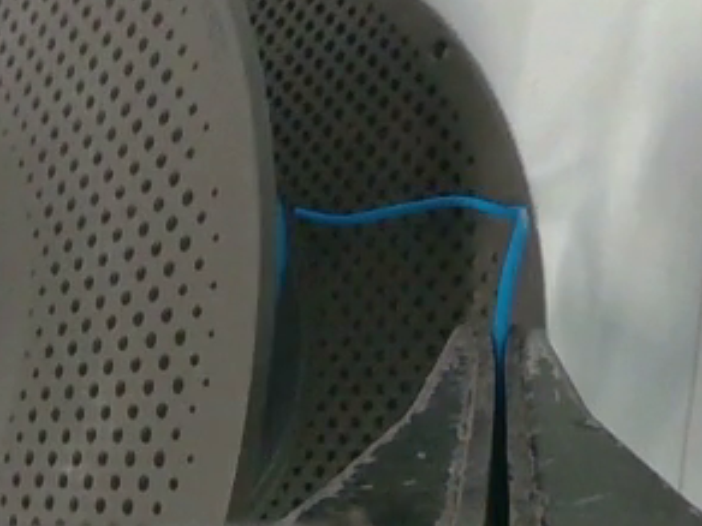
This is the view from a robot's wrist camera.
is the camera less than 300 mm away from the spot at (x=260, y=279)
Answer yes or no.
yes

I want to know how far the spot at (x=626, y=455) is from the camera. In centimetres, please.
Looks like 9.4 cm.

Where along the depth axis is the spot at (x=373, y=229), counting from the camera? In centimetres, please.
20.7 cm or so.

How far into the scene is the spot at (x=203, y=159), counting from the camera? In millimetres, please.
149 mm or so.

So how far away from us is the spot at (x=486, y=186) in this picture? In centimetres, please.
I'd estimate 19.2 cm.

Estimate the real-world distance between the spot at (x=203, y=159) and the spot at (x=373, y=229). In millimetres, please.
Roughly 64 mm in a straight line.

